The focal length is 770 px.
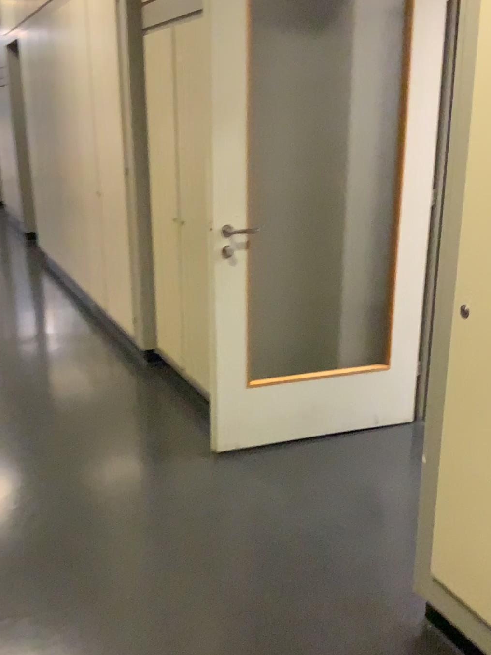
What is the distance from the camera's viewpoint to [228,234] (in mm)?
3122

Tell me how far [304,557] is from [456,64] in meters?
1.61

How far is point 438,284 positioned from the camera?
2.01 meters

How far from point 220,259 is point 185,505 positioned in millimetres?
995

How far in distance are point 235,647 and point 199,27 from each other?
8.36 ft

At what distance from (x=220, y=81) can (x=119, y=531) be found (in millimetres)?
1727

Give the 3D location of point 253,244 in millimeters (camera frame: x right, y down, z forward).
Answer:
(37, -377, 3559)

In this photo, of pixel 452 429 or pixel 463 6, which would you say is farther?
pixel 452 429

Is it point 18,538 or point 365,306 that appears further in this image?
point 365,306

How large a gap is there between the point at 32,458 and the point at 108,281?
5.72 ft

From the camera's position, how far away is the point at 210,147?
3.05 meters

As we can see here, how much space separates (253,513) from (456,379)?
1.19 m

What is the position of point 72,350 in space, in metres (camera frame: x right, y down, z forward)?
(-1.12, 0.15, 4.93)

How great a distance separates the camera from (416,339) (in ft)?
11.7

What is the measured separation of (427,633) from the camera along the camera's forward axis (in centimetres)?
221

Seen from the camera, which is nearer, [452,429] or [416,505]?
[452,429]

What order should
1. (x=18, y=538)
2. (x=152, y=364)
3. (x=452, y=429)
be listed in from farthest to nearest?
(x=152, y=364) > (x=18, y=538) > (x=452, y=429)

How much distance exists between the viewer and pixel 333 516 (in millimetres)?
2872

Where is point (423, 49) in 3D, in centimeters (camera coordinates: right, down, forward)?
(73, -114, 324)

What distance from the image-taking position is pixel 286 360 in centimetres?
374

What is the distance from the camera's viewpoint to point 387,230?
3446mm

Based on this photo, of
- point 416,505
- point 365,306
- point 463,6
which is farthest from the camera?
point 365,306

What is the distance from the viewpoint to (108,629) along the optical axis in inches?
87.2
